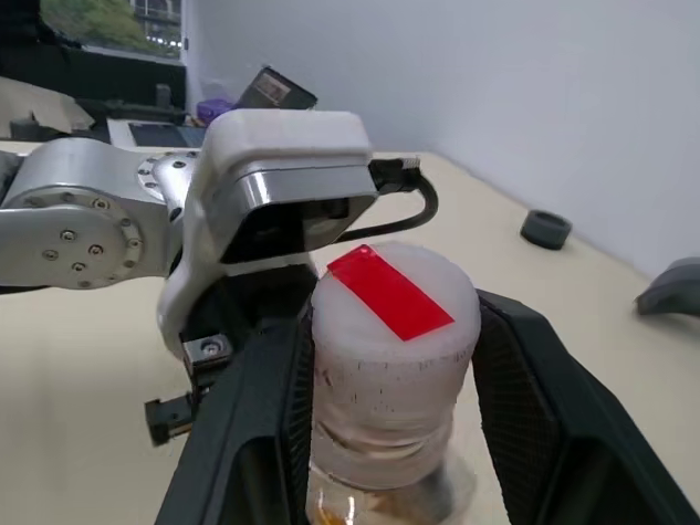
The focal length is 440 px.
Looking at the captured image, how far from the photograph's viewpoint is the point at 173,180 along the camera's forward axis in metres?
0.18

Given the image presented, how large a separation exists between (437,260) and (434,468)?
0.189 feet

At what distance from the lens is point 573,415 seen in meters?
0.06

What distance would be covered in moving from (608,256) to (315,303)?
65.0 cm

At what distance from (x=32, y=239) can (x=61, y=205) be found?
0.02 m

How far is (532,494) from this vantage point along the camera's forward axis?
6.6cm

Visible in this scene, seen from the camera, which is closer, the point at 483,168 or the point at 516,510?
the point at 516,510

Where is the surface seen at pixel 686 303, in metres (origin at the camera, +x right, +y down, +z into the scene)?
(0.353, 0.043, 0.454)

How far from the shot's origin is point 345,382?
8.6cm

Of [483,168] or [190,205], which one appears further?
[483,168]

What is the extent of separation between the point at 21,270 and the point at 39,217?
0.03 meters

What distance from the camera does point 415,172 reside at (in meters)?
0.14

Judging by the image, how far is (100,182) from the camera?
0.549ft

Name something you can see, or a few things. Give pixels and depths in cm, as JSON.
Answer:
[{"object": "white cap", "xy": [393, 329], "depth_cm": 8.1}]

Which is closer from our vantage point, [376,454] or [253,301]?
[376,454]

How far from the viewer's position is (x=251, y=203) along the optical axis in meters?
0.10

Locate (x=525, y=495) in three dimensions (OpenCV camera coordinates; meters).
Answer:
(0.028, 0.037, 0.068)

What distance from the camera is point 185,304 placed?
5.94 inches
